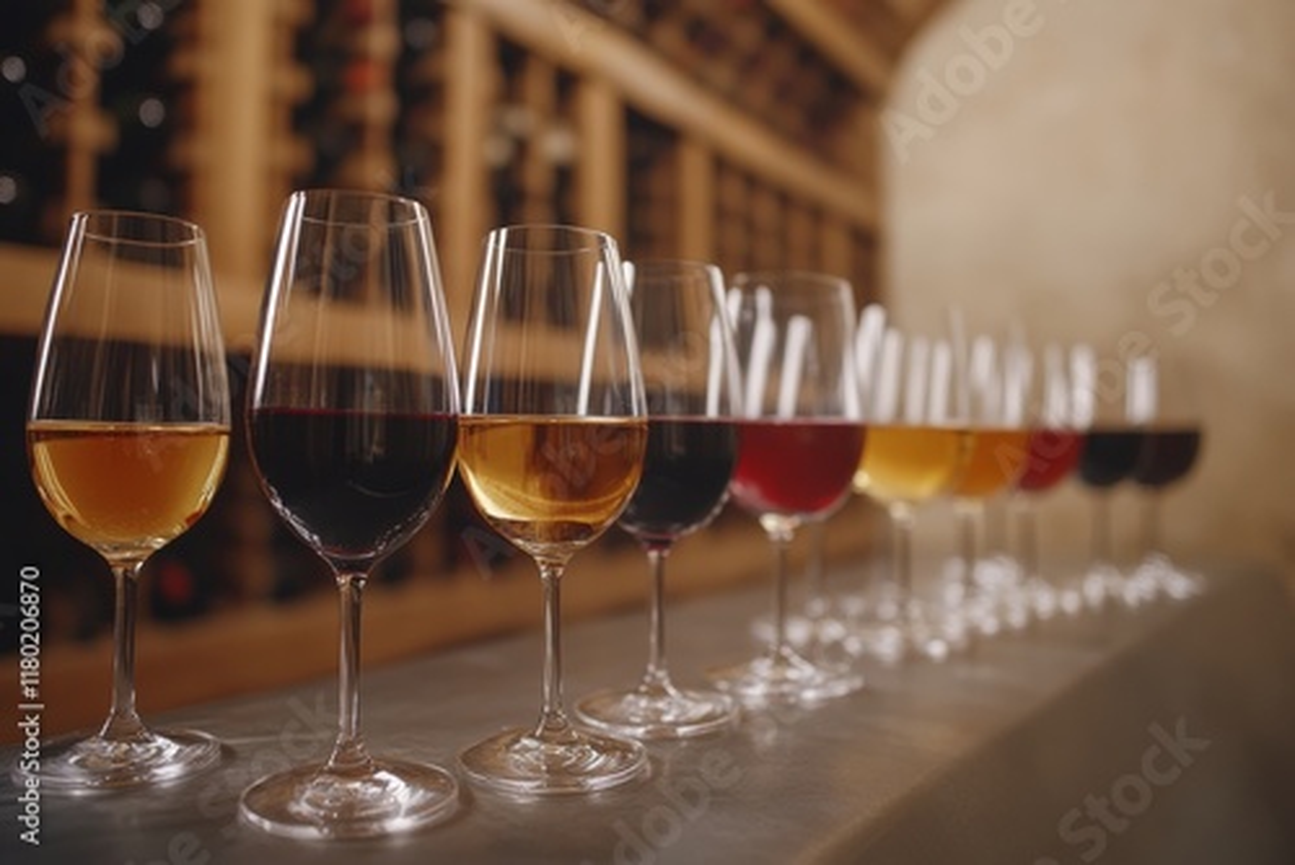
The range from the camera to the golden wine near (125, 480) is 22.9 inches.
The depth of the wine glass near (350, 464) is 22.0 inches.
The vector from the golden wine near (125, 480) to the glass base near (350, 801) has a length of 5.7 inches.
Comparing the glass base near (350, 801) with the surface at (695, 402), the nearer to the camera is the glass base near (350, 801).
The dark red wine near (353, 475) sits 22.0 inches from the camera.
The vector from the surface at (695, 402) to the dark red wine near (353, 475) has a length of 7.4 inches.
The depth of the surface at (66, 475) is 22.8 inches.
